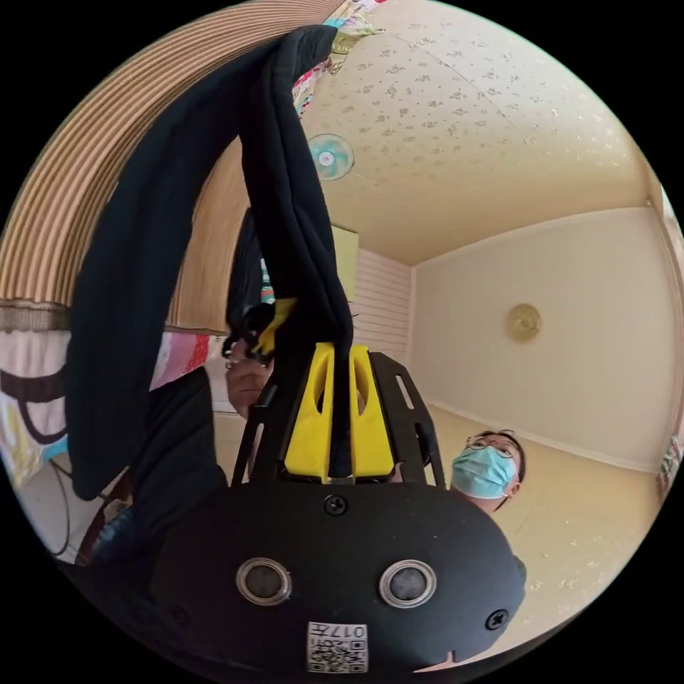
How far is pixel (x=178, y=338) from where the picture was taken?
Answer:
28.7 cm.
